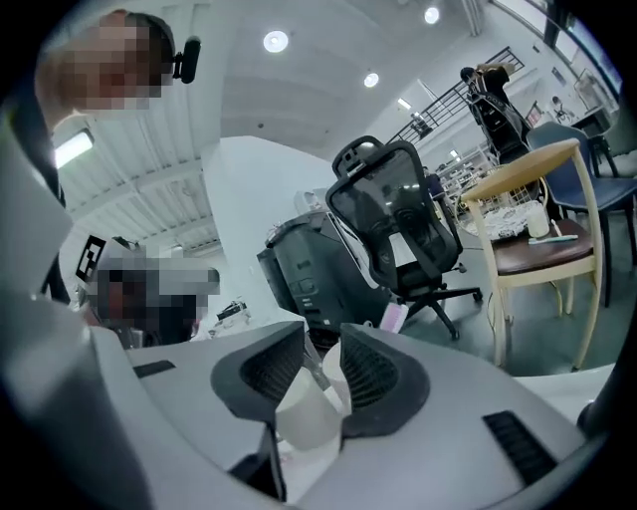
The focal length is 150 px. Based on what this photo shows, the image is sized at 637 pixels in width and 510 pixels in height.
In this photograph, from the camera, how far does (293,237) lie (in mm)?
1095

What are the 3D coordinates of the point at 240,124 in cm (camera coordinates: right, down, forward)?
(-253.0, -407.1, 368.0)

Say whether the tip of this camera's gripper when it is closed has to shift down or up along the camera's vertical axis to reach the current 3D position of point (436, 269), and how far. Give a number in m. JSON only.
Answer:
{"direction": "down", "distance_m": 0.036}

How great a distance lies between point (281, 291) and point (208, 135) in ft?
6.118

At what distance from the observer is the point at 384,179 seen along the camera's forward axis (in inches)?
25.17

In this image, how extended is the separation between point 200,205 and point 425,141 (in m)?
6.464

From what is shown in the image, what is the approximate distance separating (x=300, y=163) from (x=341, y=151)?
2775 millimetres

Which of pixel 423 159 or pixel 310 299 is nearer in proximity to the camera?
pixel 310 299

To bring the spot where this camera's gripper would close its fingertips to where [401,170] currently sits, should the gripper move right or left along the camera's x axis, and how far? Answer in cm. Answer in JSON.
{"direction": "right", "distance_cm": 37.8}

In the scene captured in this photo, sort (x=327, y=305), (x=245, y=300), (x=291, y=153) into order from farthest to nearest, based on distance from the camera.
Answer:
(x=291, y=153) → (x=245, y=300) → (x=327, y=305)

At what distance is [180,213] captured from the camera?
7.626 ft

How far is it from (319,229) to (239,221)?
31.71 inches

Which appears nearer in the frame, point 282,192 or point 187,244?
point 282,192

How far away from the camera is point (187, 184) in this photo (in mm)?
1851

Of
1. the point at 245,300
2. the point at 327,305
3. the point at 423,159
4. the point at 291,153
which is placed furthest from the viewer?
the point at 423,159

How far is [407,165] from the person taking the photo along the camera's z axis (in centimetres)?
55.8

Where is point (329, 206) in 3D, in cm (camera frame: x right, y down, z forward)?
(6.3, -25.0, 84.3)

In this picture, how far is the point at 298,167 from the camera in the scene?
2.939 metres

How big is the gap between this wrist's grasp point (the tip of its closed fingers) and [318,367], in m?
0.638

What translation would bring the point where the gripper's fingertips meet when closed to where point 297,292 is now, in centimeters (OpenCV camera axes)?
(-17.1, 29.1, 108.9)

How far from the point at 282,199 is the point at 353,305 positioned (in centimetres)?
214.8

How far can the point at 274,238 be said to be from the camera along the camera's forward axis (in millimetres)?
1171

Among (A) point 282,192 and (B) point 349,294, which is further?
(A) point 282,192

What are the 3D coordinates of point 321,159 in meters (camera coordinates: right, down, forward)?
(0.078, -2.283, 3.473)

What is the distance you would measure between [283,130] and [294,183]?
3.816 meters

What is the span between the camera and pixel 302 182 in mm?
2853

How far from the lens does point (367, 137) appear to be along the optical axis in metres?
0.618
